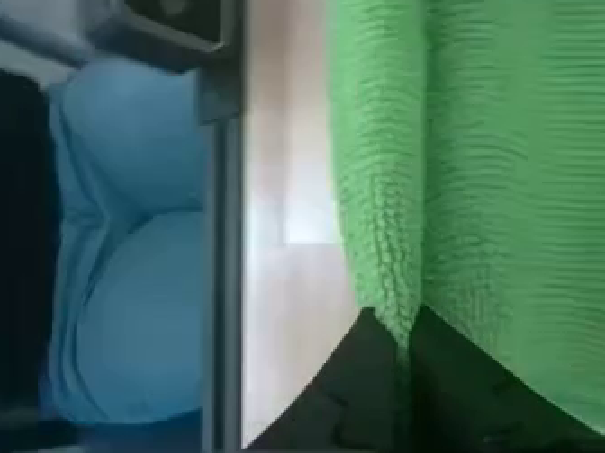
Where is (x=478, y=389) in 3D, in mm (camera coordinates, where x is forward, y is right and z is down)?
(71, 22, 20)

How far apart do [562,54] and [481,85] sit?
0.071 ft

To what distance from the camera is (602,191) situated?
5.31 inches

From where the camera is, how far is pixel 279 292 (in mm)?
221

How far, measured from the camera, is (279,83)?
23.1cm

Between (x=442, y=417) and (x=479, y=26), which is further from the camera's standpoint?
(x=479, y=26)

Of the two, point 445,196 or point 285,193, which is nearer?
point 445,196

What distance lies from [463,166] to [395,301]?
0.057 m

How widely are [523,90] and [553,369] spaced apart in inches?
2.67

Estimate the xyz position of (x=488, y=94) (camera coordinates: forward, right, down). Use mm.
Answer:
(141, 46, -32)

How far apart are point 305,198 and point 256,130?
4.0 cm

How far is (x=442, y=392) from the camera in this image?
73 millimetres

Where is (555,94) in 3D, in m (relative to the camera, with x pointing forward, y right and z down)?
(0.141, 0.062, -0.032)

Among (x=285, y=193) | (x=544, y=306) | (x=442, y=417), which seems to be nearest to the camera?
(x=442, y=417)

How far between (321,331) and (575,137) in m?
0.107

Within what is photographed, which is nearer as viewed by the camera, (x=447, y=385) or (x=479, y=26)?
(x=447, y=385)

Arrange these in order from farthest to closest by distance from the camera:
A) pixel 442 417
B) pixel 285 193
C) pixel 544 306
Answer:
1. pixel 285 193
2. pixel 544 306
3. pixel 442 417

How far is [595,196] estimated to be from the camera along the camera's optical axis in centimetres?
13.5

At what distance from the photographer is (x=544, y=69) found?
0.142 meters

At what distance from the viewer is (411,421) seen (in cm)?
8.8

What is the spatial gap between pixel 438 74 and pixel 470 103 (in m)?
0.011

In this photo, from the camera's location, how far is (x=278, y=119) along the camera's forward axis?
230mm

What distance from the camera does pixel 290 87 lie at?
227 millimetres
